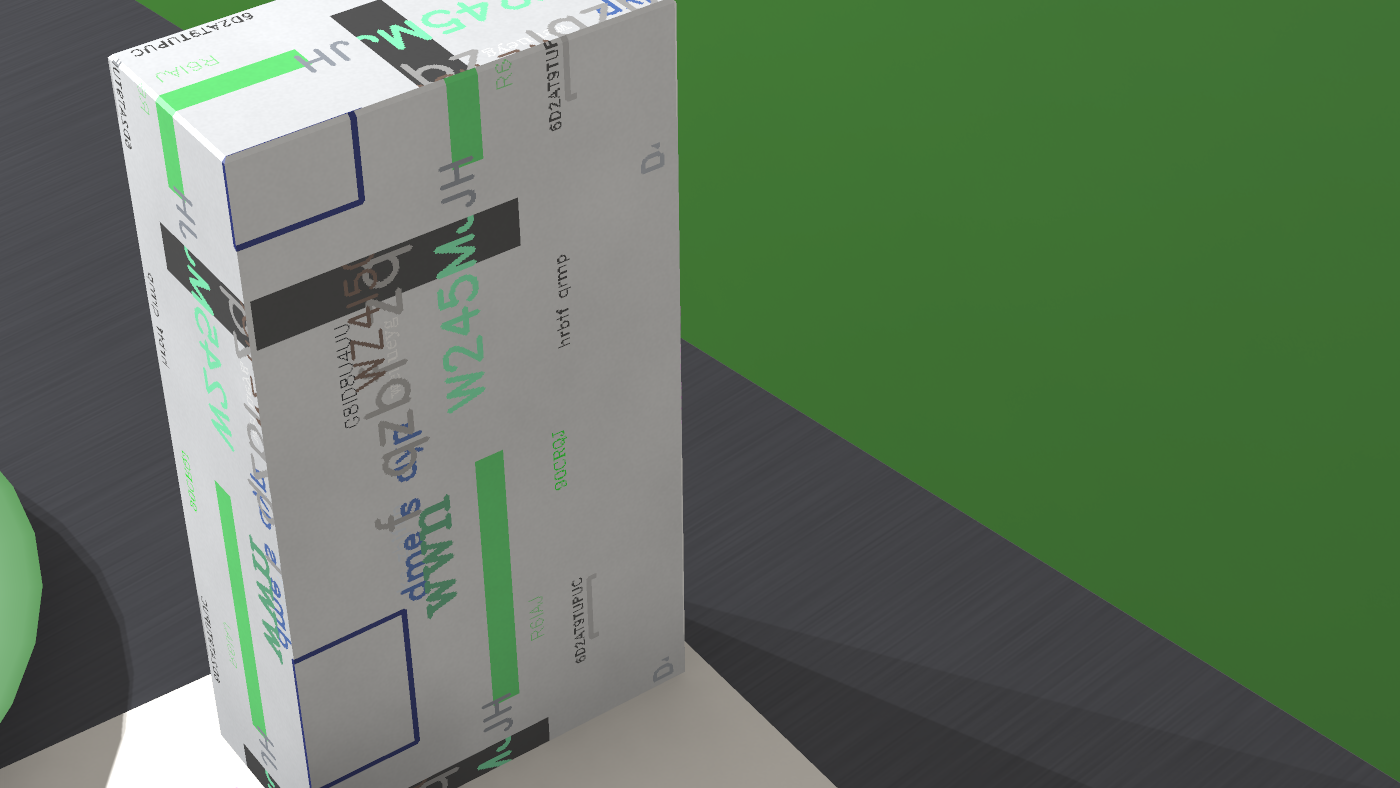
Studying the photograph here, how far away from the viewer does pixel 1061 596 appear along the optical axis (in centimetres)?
59.4

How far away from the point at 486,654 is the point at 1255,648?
0.911ft

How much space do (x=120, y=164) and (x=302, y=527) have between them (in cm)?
29.5

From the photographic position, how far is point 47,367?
66.6 centimetres

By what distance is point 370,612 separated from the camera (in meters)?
0.502

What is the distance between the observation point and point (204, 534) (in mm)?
514

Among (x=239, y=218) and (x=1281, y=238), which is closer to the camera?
(x=239, y=218)

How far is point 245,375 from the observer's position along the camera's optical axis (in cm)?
45.8

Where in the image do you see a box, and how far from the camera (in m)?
(418,369), 0.477 m

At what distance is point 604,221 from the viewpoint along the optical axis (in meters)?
0.487

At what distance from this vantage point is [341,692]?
509 mm

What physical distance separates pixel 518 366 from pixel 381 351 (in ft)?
0.109

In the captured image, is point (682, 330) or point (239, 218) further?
point (682, 330)

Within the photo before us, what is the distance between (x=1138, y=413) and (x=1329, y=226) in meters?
0.099

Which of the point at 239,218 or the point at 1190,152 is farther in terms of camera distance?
the point at 1190,152

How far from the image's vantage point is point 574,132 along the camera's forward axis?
18.56 inches

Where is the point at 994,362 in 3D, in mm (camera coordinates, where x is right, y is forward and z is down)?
(86, 751, -9)

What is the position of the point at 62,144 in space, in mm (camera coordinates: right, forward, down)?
(-186, 753, -73)
